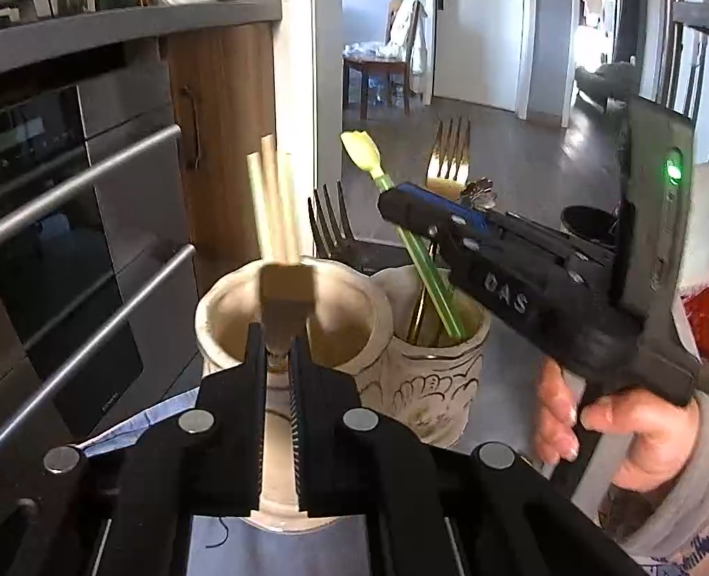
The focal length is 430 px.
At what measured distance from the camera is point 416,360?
0.223 metres

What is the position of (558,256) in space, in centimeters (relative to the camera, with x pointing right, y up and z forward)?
(10.4, 1.3, 20.2)

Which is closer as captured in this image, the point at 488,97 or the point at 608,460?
the point at 608,460

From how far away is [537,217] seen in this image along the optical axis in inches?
72.12

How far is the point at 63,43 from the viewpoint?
0.334 m

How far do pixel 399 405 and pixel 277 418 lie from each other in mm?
78

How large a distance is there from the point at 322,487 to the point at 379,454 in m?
0.012

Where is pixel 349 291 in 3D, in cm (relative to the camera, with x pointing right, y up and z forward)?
(-0.2, -0.2, 20.3)

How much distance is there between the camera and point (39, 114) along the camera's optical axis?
0.362m

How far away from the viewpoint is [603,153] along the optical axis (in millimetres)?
2820

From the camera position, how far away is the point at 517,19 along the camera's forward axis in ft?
9.809

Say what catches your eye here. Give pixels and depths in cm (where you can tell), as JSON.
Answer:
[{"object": "gold fork", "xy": [447, 159], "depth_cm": 27.6}, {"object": "wooden utensil", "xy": [286, 289]}, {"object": "cream holder", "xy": [433, 376], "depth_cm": 22.9}]

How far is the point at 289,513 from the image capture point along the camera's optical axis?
23.4 centimetres

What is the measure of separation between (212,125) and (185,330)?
1.315 ft

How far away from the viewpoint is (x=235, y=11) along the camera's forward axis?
2.222ft

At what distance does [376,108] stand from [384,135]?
693 millimetres

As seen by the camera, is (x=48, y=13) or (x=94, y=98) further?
(x=48, y=13)

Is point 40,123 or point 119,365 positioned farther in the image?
point 119,365
